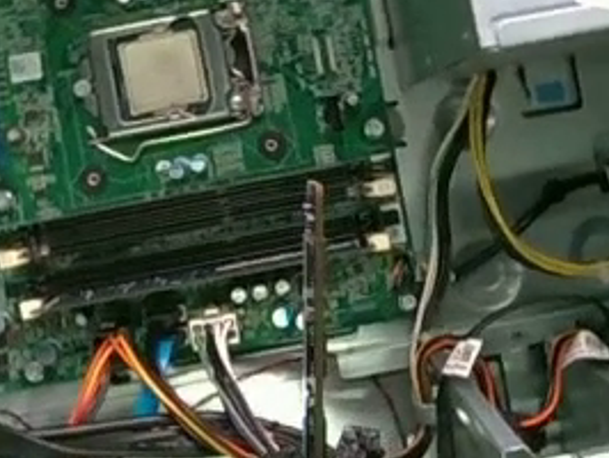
If the CPU socket were pushed directly toward the centre of the photo, which way would it move in the image, right or left?
Right.
For a narrow frame that holds only half the photo, right or left, which half should go in so the part of the motherboard at pixel [81, 37] is excluded?
Right.
